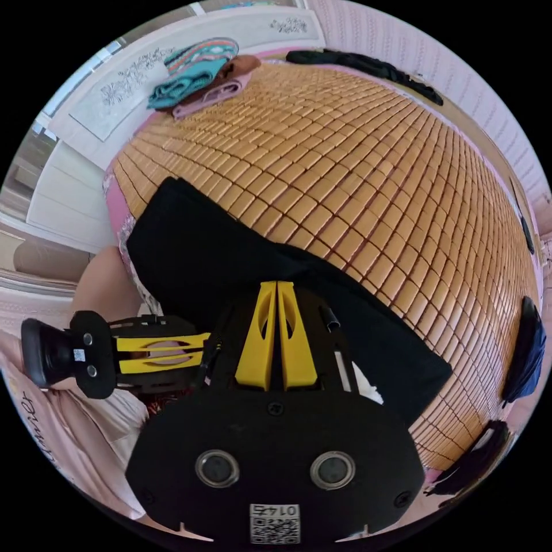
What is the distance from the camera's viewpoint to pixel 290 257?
0.603 ft

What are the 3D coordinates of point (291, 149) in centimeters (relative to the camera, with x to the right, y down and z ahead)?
(2.4, -21.9, 21.2)

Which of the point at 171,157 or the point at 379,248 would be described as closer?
the point at 379,248

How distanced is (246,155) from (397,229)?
26.1 centimetres

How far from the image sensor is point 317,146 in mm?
206

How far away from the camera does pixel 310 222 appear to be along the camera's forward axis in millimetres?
191

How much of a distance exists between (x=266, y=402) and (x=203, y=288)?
7.08 inches

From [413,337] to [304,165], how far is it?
283 mm

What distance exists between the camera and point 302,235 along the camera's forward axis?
19.1 cm

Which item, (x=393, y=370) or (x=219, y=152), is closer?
(x=393, y=370)

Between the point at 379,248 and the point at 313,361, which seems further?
the point at 379,248

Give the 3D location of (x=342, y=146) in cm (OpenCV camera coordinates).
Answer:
(11.2, -22.9, 20.1)

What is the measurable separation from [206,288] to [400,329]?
0.821ft

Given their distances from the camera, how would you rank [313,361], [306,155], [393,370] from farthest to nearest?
[306,155] → [393,370] → [313,361]

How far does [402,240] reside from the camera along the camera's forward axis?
175 millimetres

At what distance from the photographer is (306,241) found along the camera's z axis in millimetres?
189

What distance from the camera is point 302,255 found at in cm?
18.2

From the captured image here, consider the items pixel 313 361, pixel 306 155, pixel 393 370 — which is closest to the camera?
pixel 313 361

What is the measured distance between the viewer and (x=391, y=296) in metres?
0.17

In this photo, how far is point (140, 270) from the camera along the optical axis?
22.5cm

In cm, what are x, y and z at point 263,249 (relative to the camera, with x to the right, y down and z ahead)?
(-1.7, -3.9, 18.8)

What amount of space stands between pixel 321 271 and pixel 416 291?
0.14 meters

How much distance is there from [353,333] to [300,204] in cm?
17.2
